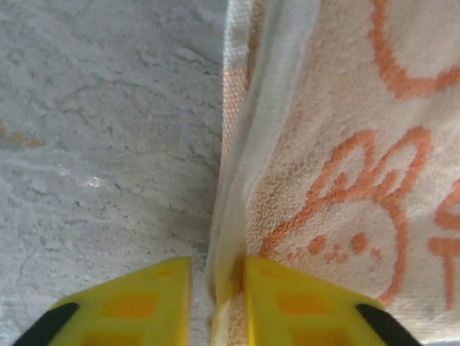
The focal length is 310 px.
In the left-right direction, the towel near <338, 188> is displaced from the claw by 4 cm to the right.
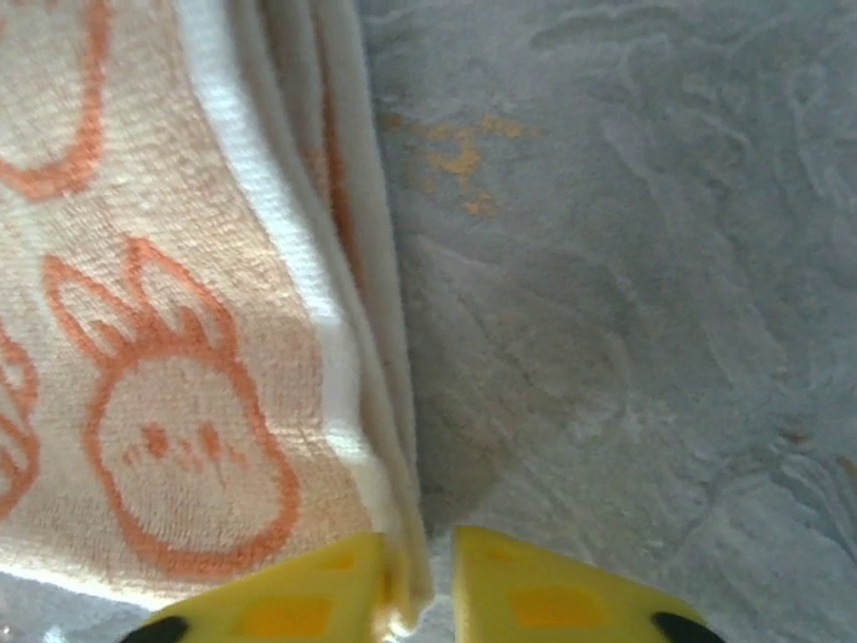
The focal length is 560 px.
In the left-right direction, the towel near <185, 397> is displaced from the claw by 4 cm to the left.
